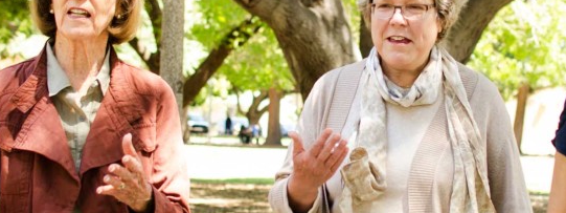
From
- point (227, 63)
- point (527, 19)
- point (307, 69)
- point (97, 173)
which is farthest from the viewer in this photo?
point (227, 63)

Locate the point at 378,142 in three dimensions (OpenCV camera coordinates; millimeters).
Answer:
(280, 105, 3415)

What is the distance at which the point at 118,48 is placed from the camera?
26335 mm

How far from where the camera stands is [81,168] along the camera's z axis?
307 centimetres

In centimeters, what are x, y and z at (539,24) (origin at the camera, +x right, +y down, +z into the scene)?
(649, -207, 2920)

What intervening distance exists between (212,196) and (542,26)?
12.7 metres

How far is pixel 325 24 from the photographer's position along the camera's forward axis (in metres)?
11.1

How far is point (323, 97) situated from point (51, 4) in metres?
0.90

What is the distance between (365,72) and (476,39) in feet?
27.5

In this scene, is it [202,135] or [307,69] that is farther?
[202,135]

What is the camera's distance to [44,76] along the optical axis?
3192mm

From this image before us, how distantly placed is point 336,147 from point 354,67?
59cm

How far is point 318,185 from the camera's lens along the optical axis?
10.8 ft

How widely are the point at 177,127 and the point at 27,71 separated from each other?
16.9 inches

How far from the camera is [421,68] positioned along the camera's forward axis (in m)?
3.58

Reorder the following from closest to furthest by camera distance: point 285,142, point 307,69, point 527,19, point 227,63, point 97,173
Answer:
point 97,173 < point 307,69 < point 527,19 < point 227,63 < point 285,142

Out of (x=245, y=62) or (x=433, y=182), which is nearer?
(x=433, y=182)

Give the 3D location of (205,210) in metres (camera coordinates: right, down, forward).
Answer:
(-1.14, 1.53, 17.29)

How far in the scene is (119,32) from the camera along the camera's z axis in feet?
10.8

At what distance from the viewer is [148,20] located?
894 inches

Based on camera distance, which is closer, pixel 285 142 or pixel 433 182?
pixel 433 182

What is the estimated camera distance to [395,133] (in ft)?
11.5

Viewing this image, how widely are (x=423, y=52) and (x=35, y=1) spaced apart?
3.75 ft
